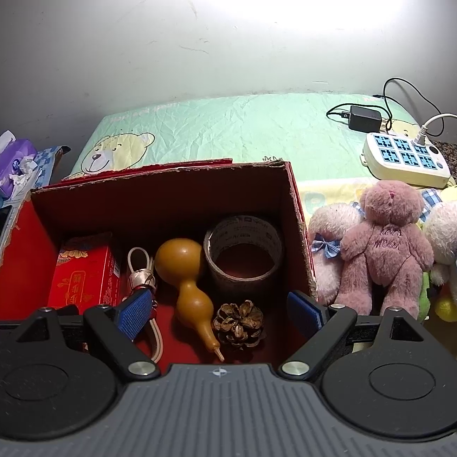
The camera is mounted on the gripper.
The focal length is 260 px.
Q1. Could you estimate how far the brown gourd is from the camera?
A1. Around 0.269 meters.

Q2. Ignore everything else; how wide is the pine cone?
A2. Around 0.050 meters.

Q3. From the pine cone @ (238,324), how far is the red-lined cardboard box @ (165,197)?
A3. Around 0.145 meters.

